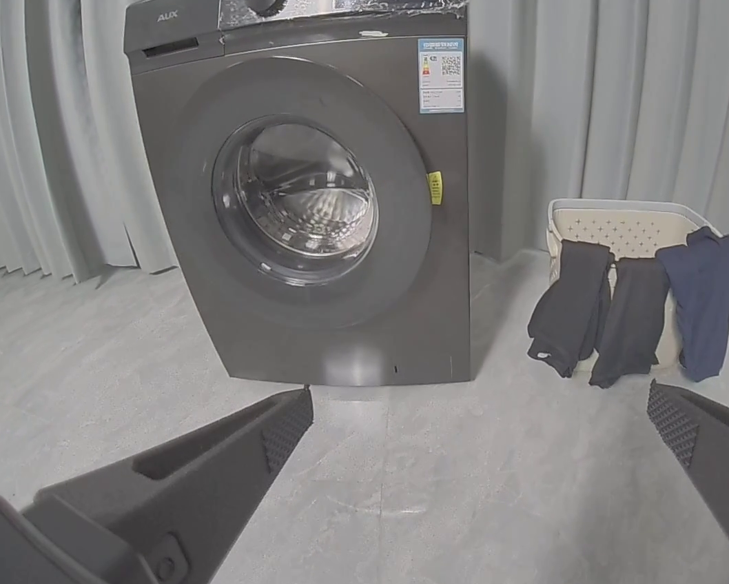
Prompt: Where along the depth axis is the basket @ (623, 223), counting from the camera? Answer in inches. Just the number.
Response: 28.4

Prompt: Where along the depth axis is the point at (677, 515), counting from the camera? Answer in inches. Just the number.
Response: 17.1

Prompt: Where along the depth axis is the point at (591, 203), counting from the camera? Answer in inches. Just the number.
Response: 28.8

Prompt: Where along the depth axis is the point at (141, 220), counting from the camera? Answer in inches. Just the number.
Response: 51.2

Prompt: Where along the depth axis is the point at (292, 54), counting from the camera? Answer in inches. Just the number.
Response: 18.3

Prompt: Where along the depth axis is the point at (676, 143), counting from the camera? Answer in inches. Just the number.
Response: 32.0

